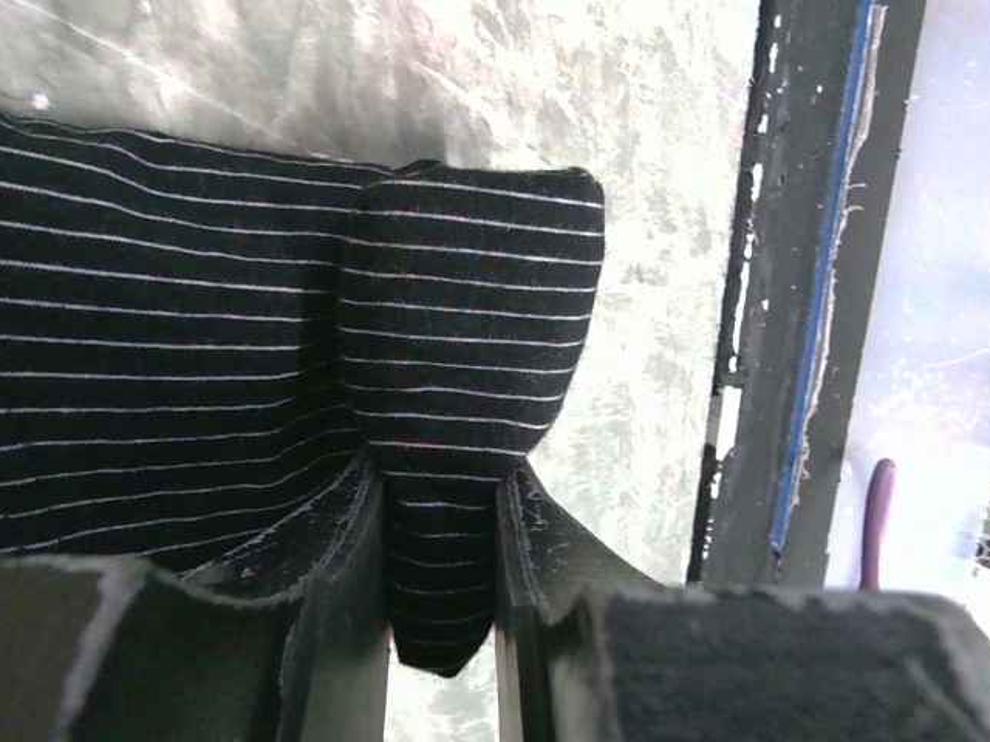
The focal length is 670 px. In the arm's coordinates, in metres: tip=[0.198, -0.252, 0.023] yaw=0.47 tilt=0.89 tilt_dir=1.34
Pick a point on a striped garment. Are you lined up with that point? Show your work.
Striped garment: pixel (150, 317)
Spot straight below the gripper: (408, 431)
Offset right in the image ≈ -0.057 m
Offset up in the image ≈ 0.035 m
Image right, in the arm's axes = (cos(yaw), sin(yaw)) = (cos(0.47), sin(0.47)) = (0.892, 0.453)
Image up, in the arm's axes = (-sin(yaw), cos(yaw)) = (-0.453, 0.892)
Move = offset right · image right + offset up · image up = -0.057 · (0.892, 0.453) + 0.035 · (-0.453, 0.892) = (-0.067, 0.005) m
New position = tip + move = (0.198, -0.252) + (-0.067, 0.005) = (0.131, -0.247) m
Distance to move = √((-0.067)² + 0.005²) = 0.067 m
Lined up (within 0.02 m)? 0.067 ≥ 0.02, so no
